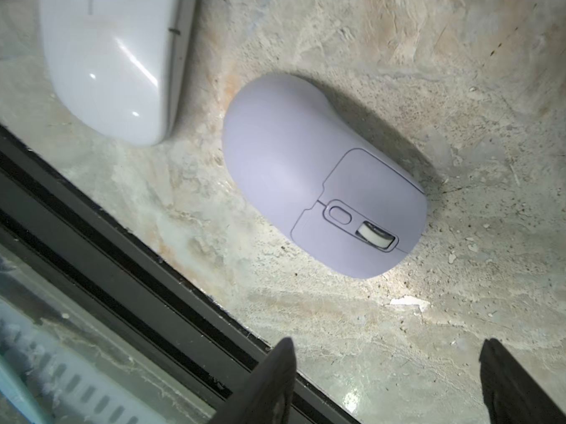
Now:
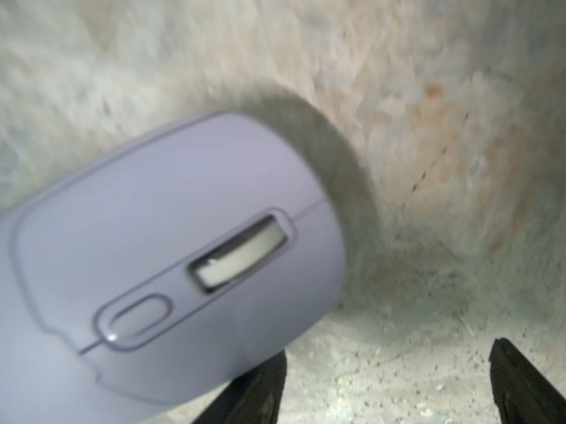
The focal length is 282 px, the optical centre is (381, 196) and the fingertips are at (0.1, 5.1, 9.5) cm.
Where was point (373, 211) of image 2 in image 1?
[462, 66]
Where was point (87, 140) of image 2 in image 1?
out of view
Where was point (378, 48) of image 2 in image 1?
out of view
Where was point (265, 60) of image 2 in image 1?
out of view
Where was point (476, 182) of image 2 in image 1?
[535, 55]
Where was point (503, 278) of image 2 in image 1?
[547, 138]
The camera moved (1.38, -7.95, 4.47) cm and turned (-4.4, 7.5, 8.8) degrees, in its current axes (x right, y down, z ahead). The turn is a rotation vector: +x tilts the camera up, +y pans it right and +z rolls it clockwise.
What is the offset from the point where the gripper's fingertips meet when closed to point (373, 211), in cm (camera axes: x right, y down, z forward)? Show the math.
In image 1: (462, 66)
Lens distortion: small
Corrected for the turn = (462, 66) rotated by (4.4, -7.5, -8.8) degrees = (403, 34)
Disparity in y = 34 - 211 = -177 px
Pixels from centre = 34 - 196 = -162 px
Depth = (focal length * move down - pixels from centre * move ahead) / disparity = (282 * (-7.95) - (-162) * 4.47) / (-177) = (-2241.9 - (-724.14)) / (-177) = -1517.76 / (-177) = 8.6 cm
Right of the camera = (x - centre x) * depth / focal length = (373 - 381) * 8.6 / 282 = -0.2 cm
Down from the camera = (y - centre y) * depth / focal length = (211 - 196) * 8.6 / 282 = 0.5 cm
Offset = (right, down, depth) - fingertips = (-0.2, 0.5, 8.6) - (0.1, 5.1, 9.5) = (-0.3, -4.6, -0.9) cm
Between the fingers? no
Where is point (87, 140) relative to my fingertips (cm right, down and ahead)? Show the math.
In image 1: out of view, so can't triangulate
Depth by eye ≈ 7.7 cm
Right of the camera = (x - centre x) * depth / focal length = (87 - 381) * 7.7 / 282 = -8.0 cm
Down from the camera = (y - centre y) * depth / focal length = (140 - 196) * 7.7 / 282 = -1.5 cm
Offset = (right, down, depth) - fingertips = (-8.0, -1.5, 7.7) - (0.1, 5.1, 9.5) = (-8.1, -6.6, -1.8) cm
Between the fingers? no
